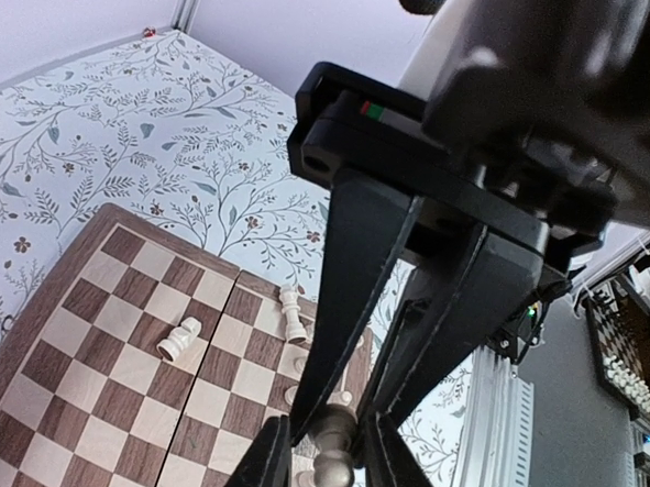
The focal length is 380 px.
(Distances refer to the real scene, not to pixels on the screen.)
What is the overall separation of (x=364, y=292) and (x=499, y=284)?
0.034 metres

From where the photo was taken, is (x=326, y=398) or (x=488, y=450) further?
(x=488, y=450)

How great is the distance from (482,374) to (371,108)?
1.434 ft

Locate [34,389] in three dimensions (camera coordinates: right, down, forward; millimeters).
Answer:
(-197, 100, 189)

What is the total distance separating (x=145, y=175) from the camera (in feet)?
1.232

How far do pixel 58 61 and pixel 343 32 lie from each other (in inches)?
18.49

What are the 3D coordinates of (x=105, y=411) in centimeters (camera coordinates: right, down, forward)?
(-15.0, 11.4, 20.8)

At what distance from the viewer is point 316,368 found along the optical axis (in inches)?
3.76

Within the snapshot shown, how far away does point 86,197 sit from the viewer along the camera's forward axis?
322 millimetres

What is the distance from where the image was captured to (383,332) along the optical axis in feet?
1.308

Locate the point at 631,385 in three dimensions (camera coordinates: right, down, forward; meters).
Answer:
(0.652, 0.304, 0.573)

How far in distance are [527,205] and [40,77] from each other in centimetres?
57.1

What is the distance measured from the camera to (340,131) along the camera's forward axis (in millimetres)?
92

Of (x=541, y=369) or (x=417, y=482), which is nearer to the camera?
(x=417, y=482)

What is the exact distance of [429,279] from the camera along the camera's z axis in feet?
0.358

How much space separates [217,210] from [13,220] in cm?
21.6

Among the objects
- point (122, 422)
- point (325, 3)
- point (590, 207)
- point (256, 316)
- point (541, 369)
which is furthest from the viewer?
point (325, 3)

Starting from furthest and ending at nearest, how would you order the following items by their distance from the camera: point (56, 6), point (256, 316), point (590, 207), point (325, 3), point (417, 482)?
point (325, 3), point (56, 6), point (256, 316), point (590, 207), point (417, 482)

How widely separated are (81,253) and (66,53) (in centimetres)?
41.0

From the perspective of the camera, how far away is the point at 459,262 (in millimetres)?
90

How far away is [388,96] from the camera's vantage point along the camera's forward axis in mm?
95

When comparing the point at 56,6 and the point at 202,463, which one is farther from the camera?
the point at 56,6

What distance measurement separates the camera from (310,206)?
18.54 inches
